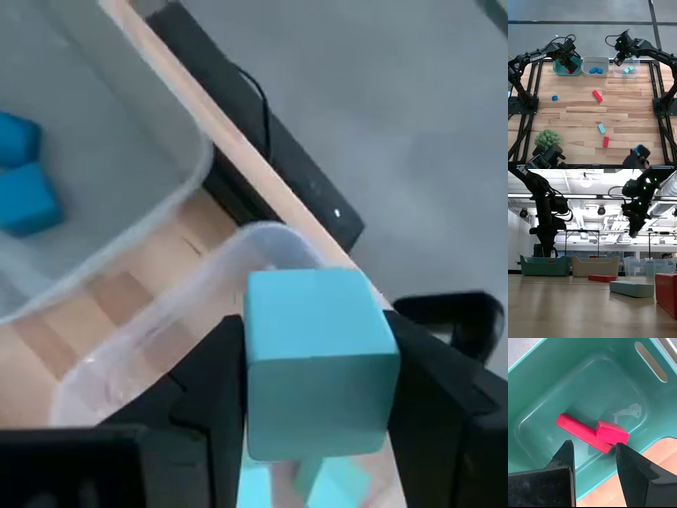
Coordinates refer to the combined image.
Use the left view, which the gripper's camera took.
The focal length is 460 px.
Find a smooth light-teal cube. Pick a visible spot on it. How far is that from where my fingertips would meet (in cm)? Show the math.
Where the fingertips would meet: pixel (312, 333), depth ≈ 10.9 cm
Smooth light-teal cube: pixel (318, 358), depth ≈ 8.3 cm
Ahead = object depth − fingertip depth = 8.3 − 10.9 = -2.6 cm
Right of the fingertips ≈ -0.1 cm
Down from the fingertips ≈ 0.0 cm
Distance = √(ahead² + right² + down²) = √((-2.6)² + (-0.1)² + 0.0²) = 2.6 cm
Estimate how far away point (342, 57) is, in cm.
130.8
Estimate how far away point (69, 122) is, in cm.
28.7
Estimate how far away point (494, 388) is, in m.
0.07
